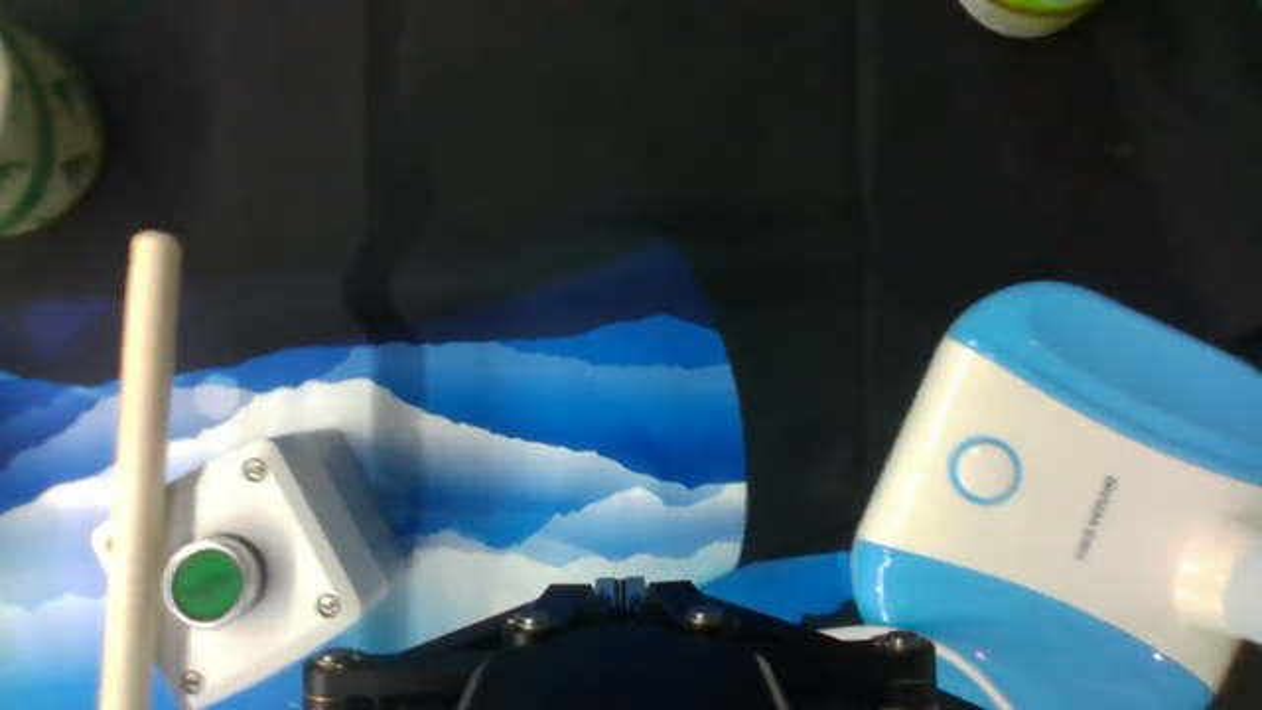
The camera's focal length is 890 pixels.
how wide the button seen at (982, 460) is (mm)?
23mm
